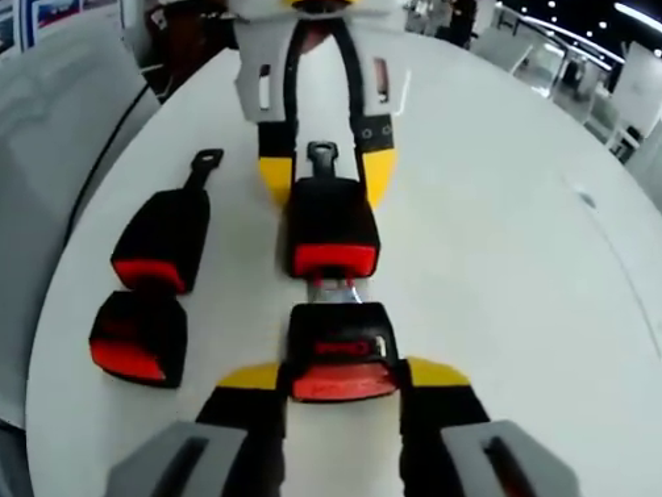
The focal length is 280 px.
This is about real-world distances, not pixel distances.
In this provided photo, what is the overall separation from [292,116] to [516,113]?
546 millimetres

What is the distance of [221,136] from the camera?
0.856 feet

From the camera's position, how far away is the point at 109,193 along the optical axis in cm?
19.8

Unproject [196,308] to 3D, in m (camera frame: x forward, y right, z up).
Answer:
(0.146, -0.078, -0.035)

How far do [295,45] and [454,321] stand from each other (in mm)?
185

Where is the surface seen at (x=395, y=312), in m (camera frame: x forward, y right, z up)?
(0.157, 0.037, -0.037)

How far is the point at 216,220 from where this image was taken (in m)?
0.188

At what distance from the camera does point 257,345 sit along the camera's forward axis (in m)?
0.138

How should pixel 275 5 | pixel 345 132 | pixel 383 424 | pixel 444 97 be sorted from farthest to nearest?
pixel 444 97
pixel 345 132
pixel 383 424
pixel 275 5

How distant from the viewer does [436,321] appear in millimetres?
155

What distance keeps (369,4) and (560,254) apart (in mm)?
257

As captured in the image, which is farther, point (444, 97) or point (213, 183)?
point (444, 97)

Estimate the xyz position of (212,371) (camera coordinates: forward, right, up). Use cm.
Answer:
(12.6, -6.1, -6.4)

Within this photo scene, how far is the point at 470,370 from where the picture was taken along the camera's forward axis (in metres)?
0.136

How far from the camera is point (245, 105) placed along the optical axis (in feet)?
0.446

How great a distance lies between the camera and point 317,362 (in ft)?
0.344

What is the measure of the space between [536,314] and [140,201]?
32.5cm

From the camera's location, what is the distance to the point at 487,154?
0.291 m

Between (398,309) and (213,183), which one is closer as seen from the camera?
(398,309)

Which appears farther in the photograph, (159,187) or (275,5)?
(159,187)

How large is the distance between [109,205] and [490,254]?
0.323m

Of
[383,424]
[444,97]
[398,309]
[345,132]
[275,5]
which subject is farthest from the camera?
[444,97]

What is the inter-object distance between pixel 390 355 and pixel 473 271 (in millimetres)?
107
